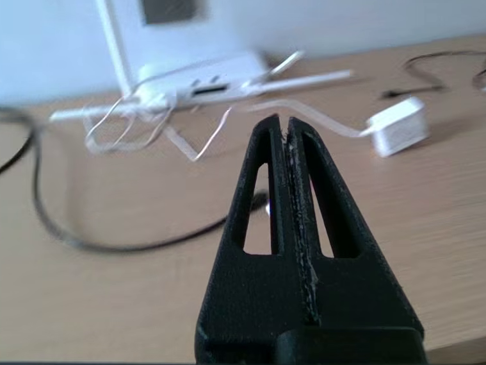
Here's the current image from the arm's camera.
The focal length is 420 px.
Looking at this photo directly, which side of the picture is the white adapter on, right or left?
right
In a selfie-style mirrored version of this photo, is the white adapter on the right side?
no
